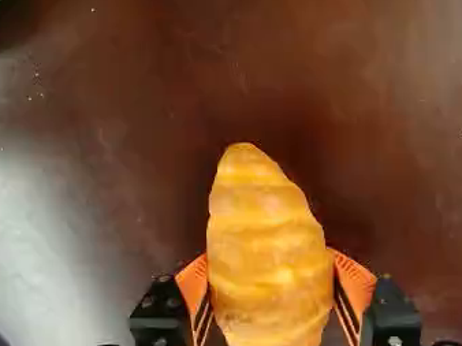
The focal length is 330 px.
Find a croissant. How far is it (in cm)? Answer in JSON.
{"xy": [271, 263], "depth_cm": 14.8}
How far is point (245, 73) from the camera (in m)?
0.17
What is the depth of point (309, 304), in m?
0.15
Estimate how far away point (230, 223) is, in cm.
15.0
